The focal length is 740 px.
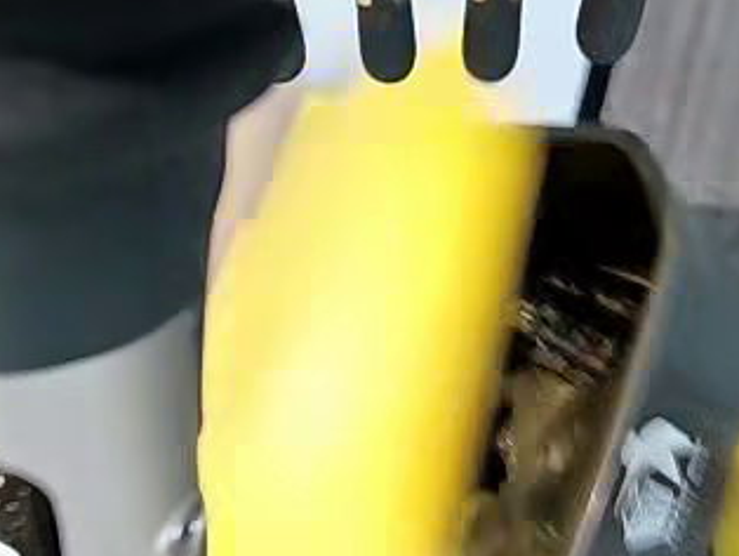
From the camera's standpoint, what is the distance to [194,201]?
2.60 inches

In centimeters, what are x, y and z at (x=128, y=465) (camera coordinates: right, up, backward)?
(-2.2, -1.7, -6.8)

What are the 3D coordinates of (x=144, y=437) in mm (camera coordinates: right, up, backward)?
(-20, -14, -68)

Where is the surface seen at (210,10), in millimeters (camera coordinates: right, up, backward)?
(-12, 21, -57)

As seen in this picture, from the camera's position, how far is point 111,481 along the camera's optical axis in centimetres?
6.8

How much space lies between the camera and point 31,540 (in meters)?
0.069

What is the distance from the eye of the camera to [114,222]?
0.185ft

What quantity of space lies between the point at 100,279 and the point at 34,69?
0.68 inches

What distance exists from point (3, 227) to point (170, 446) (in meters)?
0.028

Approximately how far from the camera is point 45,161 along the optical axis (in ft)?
0.165

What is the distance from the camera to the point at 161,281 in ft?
0.204

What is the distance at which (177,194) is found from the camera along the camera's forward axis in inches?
2.41

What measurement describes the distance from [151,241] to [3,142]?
0.57 inches

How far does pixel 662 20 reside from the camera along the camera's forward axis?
2.661 feet

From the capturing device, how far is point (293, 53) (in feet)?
0.246
